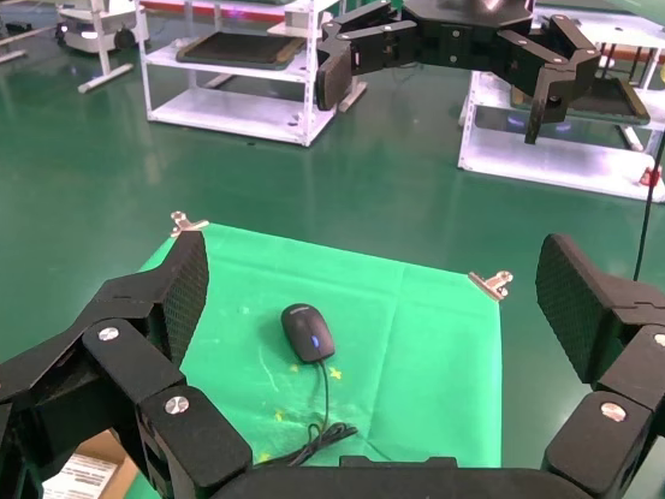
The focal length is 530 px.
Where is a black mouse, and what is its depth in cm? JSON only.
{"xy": [306, 327], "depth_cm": 73.6}
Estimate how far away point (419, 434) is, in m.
0.634
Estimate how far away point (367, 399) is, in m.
0.674
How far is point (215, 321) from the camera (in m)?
0.773
